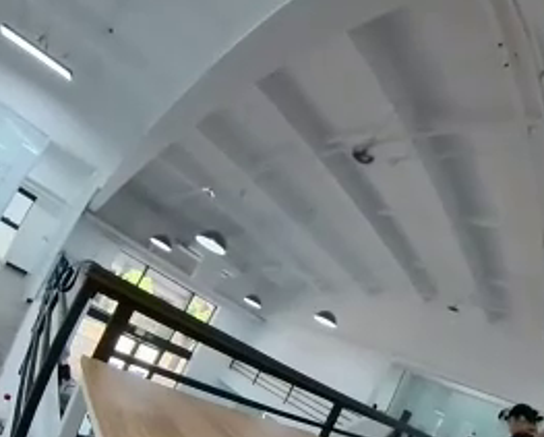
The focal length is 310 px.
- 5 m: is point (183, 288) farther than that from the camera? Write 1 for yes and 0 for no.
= 1
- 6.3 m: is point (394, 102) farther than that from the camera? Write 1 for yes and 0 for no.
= 0
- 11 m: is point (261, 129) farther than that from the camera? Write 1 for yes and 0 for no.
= 0
